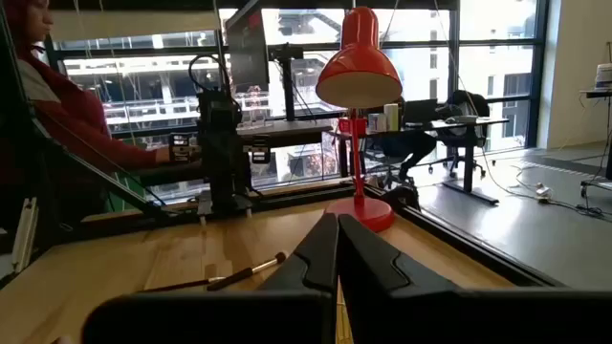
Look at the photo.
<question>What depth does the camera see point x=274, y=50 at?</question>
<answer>1.59 m</answer>
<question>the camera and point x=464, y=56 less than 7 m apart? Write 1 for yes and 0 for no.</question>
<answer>1</answer>
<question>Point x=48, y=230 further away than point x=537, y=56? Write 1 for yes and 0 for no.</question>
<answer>0</answer>
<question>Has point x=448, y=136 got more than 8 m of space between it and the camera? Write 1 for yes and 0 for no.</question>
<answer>0</answer>
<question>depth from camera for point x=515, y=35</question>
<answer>4.23 m</answer>
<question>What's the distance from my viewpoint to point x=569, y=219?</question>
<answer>2.58 m</answer>
